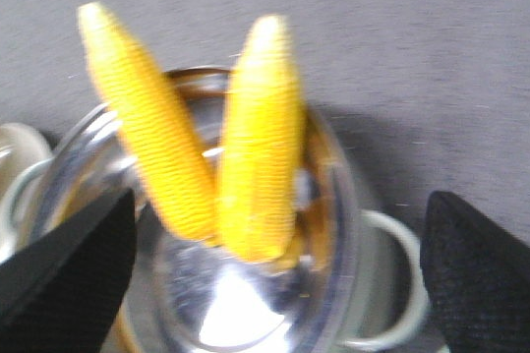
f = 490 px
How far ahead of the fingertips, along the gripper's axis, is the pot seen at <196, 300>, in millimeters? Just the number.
212
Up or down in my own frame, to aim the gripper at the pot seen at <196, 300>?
down
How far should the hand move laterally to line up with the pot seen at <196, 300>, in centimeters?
left: 6.8
